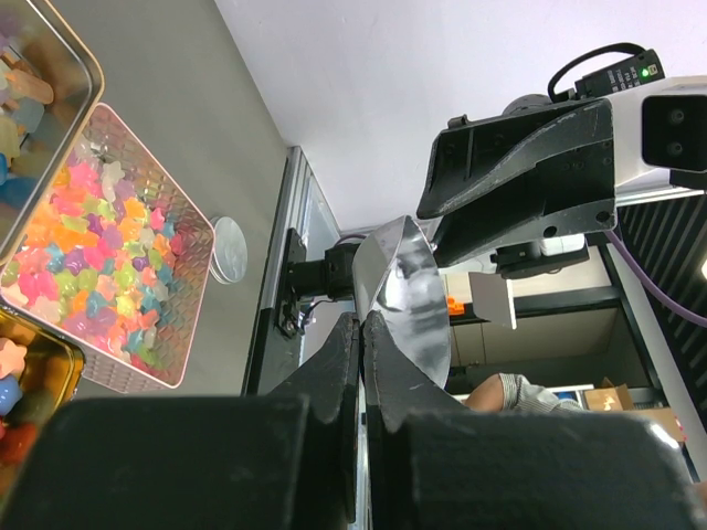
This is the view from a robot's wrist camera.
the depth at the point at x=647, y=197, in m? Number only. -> 0.946
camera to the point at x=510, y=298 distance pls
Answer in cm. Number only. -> 118.3
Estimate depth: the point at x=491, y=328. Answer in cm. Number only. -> 423.3
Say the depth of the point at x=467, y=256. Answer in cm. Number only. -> 25.0
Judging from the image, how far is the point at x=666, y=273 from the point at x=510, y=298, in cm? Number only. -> 314.1
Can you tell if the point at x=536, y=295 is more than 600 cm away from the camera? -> No
